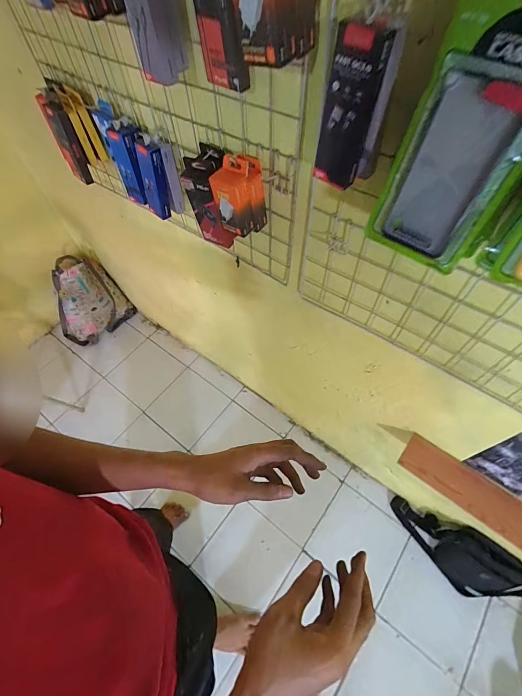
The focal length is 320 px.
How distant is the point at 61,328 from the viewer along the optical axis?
5.437ft

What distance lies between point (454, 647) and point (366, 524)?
416 millimetres

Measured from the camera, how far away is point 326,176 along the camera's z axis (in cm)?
42.1

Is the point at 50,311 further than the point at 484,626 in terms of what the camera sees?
Yes

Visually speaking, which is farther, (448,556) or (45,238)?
(45,238)

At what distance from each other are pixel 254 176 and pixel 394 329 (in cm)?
38.9

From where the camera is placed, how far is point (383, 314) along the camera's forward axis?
63.5cm

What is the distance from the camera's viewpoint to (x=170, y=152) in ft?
2.087

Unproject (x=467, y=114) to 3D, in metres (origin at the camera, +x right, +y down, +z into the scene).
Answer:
(0.188, -0.213, 0.294)

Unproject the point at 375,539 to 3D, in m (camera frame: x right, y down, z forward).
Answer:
(0.446, 0.744, 1.257)

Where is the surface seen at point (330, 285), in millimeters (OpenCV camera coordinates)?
(143, -129, 669)

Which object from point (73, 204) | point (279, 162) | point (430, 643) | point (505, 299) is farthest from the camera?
point (73, 204)

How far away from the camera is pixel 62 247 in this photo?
5.039 feet

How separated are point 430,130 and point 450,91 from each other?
0.032 m

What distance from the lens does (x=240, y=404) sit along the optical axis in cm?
153.0

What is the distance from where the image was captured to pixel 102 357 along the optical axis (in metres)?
1.681

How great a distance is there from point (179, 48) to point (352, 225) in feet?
1.431

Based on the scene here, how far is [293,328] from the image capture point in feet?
2.937

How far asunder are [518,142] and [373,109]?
15.1 cm

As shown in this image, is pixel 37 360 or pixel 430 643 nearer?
pixel 430 643

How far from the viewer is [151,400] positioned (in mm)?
1595

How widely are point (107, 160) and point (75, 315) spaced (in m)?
0.967

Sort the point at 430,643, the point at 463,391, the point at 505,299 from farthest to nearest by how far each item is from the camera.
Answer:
1. the point at 430,643
2. the point at 463,391
3. the point at 505,299
